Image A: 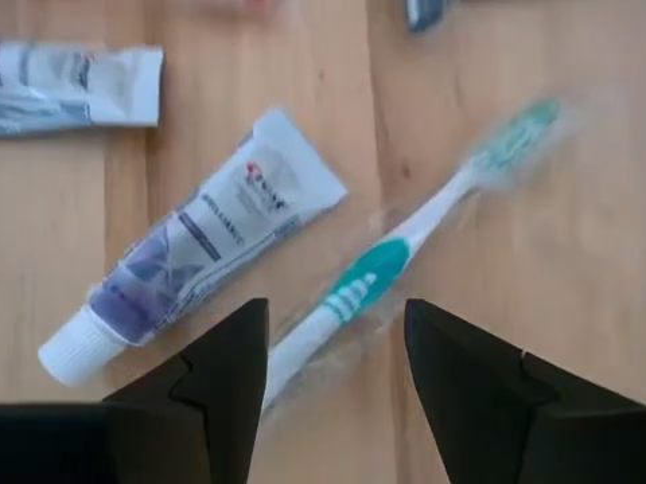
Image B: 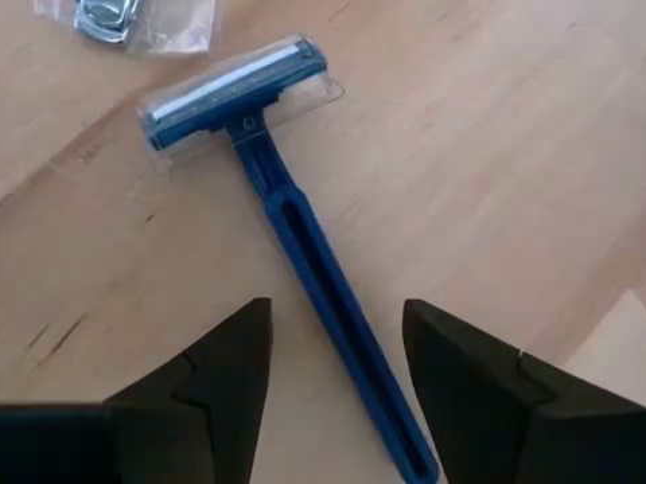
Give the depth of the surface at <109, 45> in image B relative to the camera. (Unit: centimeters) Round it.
9 cm
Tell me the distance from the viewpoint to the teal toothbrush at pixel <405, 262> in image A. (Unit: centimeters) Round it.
14 cm
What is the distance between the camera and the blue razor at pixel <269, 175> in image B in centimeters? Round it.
10 cm
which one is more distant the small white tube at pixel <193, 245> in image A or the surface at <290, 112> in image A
The surface at <290, 112> in image A
